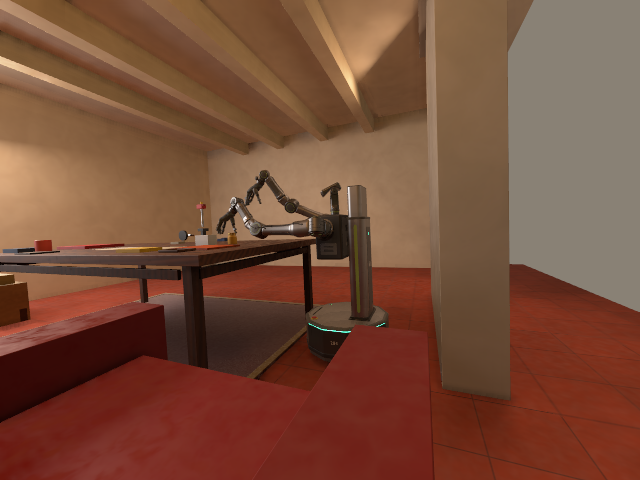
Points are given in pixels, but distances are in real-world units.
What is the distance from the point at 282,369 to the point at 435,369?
0.932 metres

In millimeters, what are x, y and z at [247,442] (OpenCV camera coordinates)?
(-116, 325, 412)

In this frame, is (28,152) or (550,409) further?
(28,152)

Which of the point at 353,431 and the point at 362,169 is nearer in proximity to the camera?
the point at 353,431

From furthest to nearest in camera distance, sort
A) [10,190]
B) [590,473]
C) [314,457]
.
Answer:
[10,190], [590,473], [314,457]

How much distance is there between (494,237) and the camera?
1230mm

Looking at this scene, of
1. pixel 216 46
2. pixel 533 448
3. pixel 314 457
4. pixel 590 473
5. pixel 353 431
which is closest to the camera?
pixel 314 457

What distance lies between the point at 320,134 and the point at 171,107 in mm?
2697

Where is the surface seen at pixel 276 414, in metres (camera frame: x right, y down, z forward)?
(-0.080, 0.320, 0.472)

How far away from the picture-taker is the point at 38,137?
3.859 m

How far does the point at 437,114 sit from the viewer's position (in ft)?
4.226

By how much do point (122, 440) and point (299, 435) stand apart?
1.201 feet

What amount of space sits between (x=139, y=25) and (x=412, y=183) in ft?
14.816

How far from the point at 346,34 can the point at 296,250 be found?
8.490ft

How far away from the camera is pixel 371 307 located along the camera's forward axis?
1787 mm

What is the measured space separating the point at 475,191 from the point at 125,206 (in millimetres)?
5862

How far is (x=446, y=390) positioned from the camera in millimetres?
1344

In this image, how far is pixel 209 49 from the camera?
2.675 metres

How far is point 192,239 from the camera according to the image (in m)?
2.898

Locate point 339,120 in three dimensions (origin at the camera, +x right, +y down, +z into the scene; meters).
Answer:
(0.399, -2.444, 5.257)

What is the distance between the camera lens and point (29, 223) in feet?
12.303

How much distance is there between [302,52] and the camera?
3.178 m

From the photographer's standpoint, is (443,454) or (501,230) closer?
(443,454)
